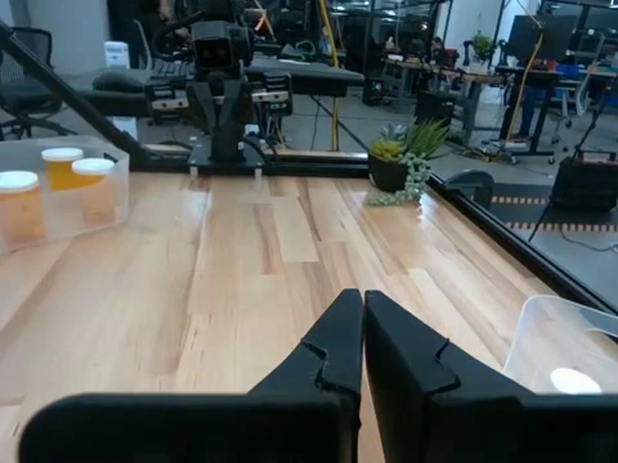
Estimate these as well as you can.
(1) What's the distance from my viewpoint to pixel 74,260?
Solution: 43.3 cm.
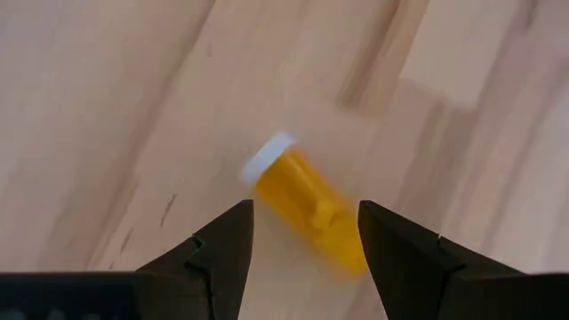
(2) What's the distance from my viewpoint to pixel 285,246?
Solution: 12.7 cm.
